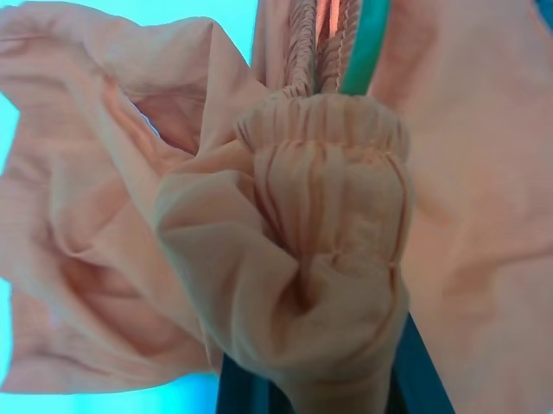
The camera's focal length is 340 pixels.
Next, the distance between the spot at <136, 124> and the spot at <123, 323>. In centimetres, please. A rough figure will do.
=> 9
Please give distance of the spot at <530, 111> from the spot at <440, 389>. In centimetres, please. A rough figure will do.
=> 15
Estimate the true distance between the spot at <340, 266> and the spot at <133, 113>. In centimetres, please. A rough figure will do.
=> 13
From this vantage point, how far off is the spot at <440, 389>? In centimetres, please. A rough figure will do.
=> 6
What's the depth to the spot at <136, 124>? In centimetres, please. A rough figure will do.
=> 15
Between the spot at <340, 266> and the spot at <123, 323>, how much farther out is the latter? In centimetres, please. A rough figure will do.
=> 9
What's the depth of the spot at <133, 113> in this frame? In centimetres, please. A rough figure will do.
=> 15
